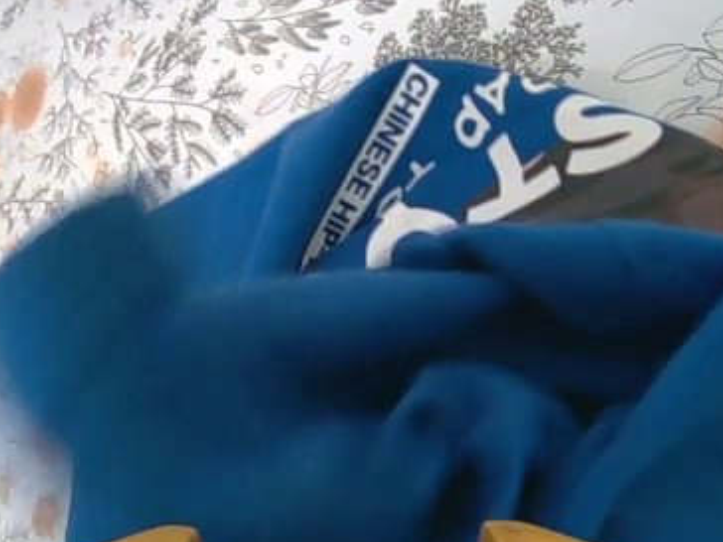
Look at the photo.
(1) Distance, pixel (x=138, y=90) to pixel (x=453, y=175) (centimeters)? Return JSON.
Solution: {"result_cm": 20.8}
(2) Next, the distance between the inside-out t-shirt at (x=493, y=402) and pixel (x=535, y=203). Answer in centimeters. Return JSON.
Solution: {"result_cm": 6.5}
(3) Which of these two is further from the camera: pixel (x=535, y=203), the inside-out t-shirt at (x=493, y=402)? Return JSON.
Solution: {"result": "pixel (x=535, y=203)"}
